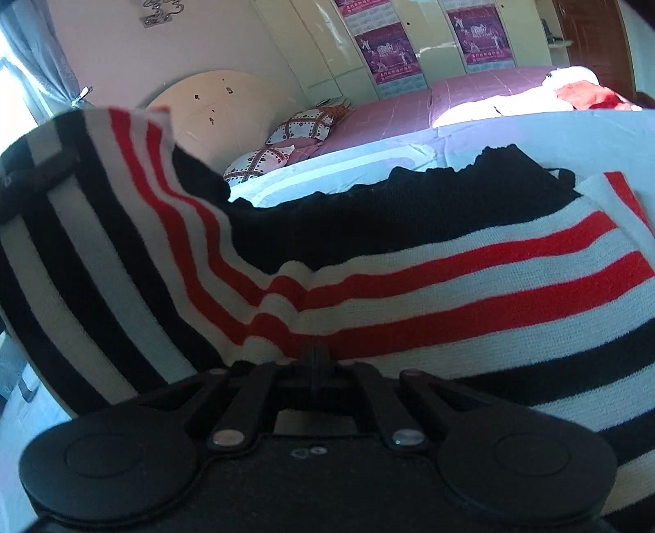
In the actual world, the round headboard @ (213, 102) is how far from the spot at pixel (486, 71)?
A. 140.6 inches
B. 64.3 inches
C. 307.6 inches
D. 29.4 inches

B

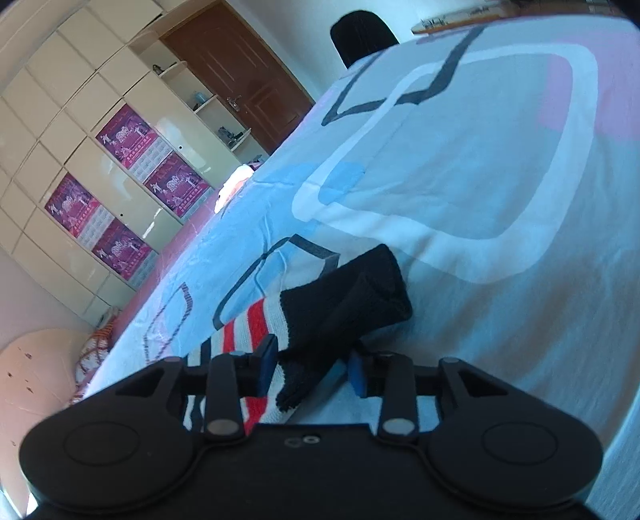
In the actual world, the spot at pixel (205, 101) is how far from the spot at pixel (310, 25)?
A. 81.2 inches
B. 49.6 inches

B

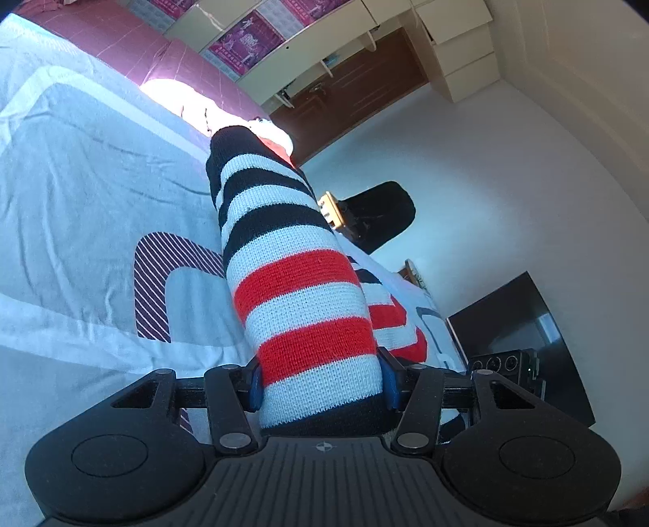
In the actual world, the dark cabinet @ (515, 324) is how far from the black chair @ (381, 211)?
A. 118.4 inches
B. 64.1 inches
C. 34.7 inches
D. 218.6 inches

B

